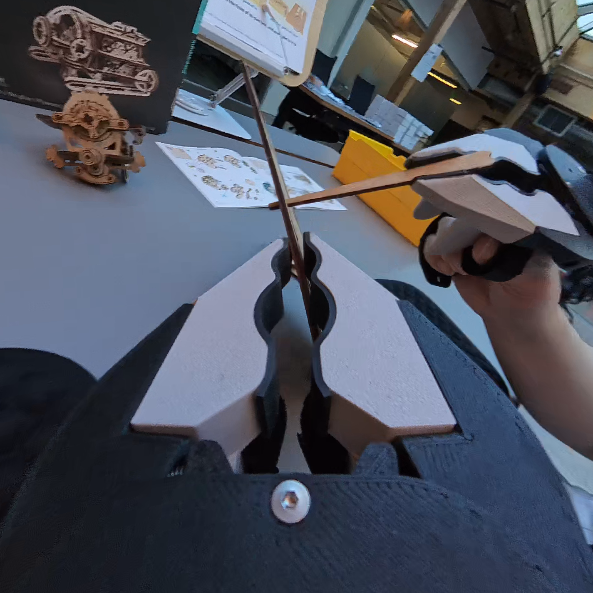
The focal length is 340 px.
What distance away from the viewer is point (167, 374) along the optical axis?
0.252ft

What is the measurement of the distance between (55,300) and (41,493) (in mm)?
174

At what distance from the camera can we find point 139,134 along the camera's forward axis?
1.003ft

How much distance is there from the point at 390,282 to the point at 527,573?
38.9 centimetres

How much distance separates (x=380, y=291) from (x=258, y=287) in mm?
36

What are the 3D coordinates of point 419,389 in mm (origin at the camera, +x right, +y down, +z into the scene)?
(26, 19, 73)

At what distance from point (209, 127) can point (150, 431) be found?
61.7cm

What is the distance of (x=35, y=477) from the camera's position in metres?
0.061

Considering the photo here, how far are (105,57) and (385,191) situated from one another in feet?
1.672

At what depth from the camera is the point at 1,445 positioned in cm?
12.8

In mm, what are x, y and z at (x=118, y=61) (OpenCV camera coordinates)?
(-192, -256, 345)

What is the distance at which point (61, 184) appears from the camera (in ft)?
0.898

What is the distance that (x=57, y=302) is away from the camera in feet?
0.649

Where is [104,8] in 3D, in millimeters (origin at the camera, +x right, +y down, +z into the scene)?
(-186, -281, 304)

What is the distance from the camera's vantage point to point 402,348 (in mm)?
81

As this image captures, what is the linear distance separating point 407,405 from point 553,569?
2.9 cm

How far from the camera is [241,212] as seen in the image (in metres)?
0.396

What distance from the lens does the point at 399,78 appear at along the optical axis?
4296mm
